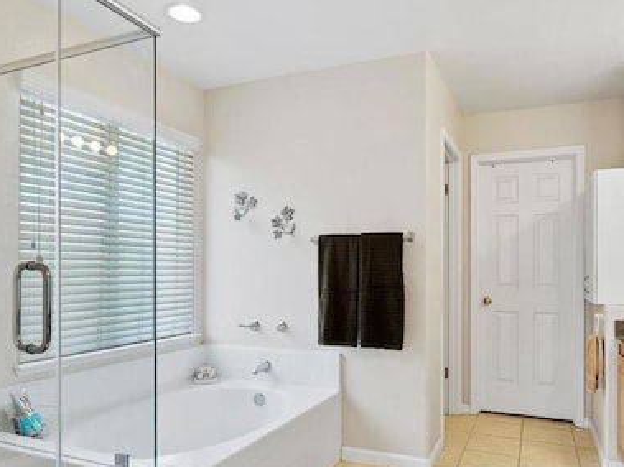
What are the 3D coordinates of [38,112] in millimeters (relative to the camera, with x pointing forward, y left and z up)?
(2199, 1193, 521)

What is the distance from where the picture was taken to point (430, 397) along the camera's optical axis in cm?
280

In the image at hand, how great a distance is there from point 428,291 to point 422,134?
0.94 metres

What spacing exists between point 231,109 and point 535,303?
2768mm

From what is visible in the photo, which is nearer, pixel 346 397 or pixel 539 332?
pixel 346 397

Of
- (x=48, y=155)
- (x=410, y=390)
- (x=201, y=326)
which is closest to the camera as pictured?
(x=48, y=155)

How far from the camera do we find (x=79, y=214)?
227cm

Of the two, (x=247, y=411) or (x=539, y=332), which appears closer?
(x=247, y=411)

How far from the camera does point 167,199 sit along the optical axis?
3215mm

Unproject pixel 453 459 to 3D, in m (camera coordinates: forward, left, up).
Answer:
(2.89, -0.91, -1.45)

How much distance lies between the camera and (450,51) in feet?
9.37

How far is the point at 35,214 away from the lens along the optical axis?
2.14 metres

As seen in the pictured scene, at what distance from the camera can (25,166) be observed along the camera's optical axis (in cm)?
218

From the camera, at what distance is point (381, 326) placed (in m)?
2.78

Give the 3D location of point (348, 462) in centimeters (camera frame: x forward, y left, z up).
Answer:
(286, -23, -144)

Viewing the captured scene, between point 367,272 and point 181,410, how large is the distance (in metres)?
1.41

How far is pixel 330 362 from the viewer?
116 inches

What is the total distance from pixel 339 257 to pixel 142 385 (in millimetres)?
1334

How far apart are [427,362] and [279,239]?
124 centimetres

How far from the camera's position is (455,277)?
3.80 metres

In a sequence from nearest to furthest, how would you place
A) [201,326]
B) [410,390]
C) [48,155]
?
[48,155] → [410,390] → [201,326]

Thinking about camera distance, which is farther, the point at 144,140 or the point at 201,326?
the point at 201,326

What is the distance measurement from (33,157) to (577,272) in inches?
142
